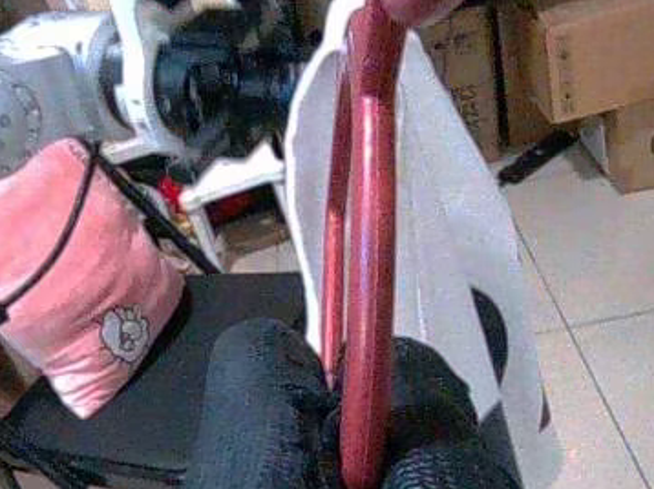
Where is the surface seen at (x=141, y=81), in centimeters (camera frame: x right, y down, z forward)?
(-8.7, -7.6, 34.8)

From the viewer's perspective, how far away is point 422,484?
62 millimetres

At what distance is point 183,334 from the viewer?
95.8cm

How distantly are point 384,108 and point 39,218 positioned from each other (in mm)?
826

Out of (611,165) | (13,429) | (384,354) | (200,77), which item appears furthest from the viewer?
(611,165)

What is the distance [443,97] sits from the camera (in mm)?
271

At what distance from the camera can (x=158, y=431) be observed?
84.9 cm

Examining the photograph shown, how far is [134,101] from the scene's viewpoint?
354mm

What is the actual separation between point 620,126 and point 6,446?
118.6 cm

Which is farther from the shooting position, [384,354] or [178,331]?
[178,331]

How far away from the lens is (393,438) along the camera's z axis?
0.222 feet

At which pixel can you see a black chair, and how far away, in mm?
(128,433), 855 mm

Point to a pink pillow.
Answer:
(48, 294)

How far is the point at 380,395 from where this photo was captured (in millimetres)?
64

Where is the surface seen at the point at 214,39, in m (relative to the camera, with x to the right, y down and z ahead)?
(-0.052, -0.094, 0.346)

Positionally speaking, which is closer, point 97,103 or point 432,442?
point 432,442

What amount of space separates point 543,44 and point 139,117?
3.961 ft

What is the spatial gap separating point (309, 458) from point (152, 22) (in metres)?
0.321

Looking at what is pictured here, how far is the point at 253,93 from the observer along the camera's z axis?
1.132 ft
